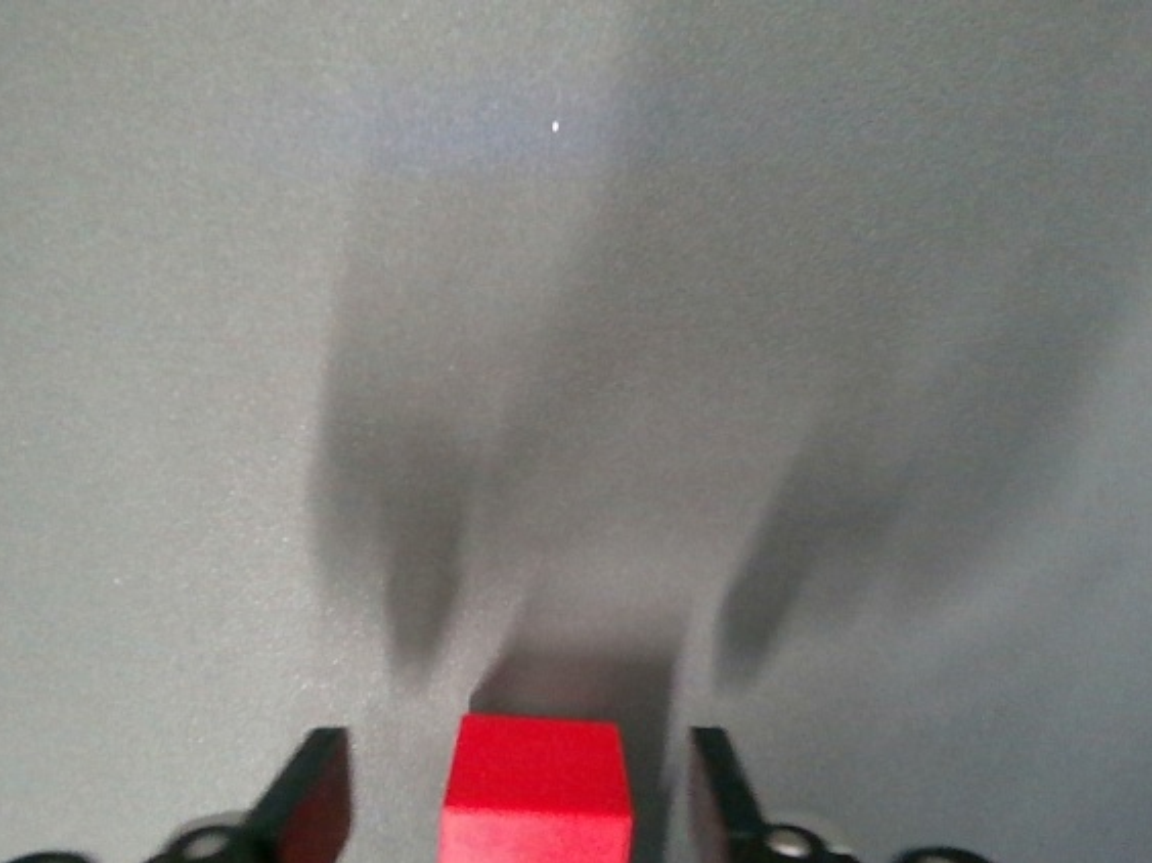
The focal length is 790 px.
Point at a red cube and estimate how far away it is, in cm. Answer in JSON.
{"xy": [537, 819], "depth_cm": 13.2}
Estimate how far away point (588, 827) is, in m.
0.132
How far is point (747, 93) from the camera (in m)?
0.134
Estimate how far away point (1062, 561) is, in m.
0.159
